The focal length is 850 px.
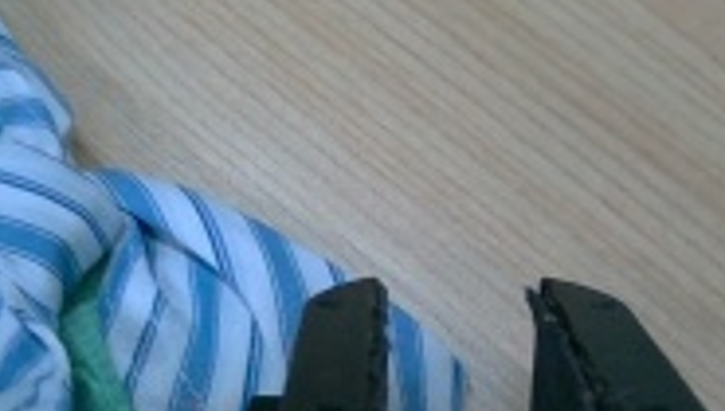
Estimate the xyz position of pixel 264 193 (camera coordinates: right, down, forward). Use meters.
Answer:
(-0.016, -0.002, 0.141)

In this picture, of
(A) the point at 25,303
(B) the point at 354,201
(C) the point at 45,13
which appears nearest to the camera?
(A) the point at 25,303

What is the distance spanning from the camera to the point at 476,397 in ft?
0.403

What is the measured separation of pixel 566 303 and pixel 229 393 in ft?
0.128

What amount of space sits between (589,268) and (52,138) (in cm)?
8.0

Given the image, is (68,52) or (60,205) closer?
(60,205)

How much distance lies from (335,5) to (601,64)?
0.048 meters

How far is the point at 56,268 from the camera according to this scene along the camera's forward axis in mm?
99

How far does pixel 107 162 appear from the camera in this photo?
147mm

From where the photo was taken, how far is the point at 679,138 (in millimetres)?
139

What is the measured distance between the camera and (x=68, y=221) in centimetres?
10.1

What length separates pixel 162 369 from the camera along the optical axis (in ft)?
0.316

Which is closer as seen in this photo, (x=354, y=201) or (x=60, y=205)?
(x=60, y=205)

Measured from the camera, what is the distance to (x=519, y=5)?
15.4 centimetres

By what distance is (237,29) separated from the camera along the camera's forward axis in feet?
0.515

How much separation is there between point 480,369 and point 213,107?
0.064 m

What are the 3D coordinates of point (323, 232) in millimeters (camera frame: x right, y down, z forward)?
(-6, 5, 137)

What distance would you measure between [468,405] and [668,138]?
0.056 m

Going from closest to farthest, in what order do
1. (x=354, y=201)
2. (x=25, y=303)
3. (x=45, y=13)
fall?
(x=25, y=303), (x=354, y=201), (x=45, y=13)

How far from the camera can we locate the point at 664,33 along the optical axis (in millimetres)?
149

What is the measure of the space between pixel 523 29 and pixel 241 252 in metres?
0.072

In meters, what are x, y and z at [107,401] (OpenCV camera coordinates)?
(-0.029, 0.022, 0.095)
